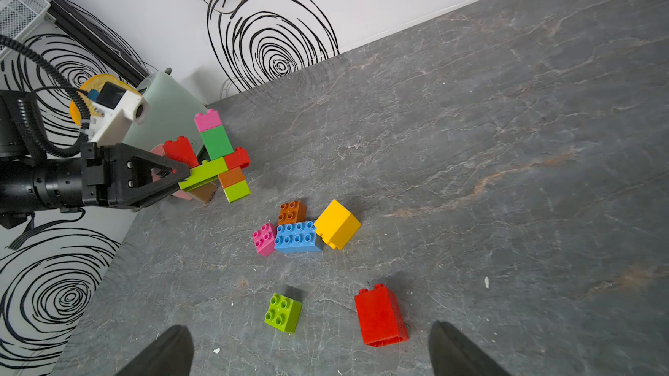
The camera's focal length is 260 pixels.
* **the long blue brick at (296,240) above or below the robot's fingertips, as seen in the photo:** above
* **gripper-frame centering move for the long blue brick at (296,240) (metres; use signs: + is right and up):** -0.02, -0.11
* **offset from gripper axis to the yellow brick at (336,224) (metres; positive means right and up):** 0.03, -0.07
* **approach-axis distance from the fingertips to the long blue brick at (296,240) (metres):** 0.20
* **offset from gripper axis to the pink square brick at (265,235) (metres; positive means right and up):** -0.06, -0.12
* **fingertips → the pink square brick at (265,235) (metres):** 0.27
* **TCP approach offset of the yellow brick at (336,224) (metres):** 0.18
